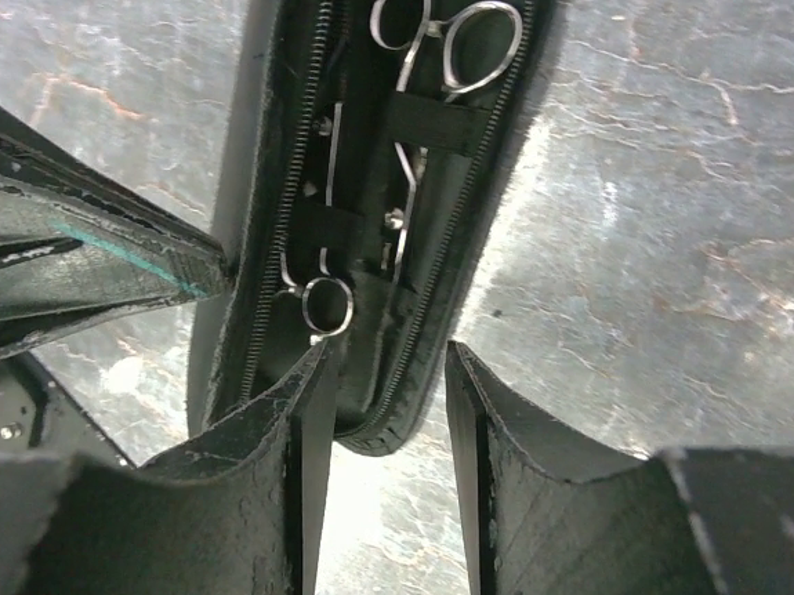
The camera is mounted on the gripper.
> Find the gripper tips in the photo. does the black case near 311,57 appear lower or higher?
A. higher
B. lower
A
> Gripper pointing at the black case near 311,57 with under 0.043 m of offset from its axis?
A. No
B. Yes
A
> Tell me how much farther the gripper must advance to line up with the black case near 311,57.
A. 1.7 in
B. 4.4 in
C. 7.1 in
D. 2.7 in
D
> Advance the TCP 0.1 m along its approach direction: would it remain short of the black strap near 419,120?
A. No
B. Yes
A
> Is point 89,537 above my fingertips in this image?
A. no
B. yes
A
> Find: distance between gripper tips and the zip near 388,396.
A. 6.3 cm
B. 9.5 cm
A
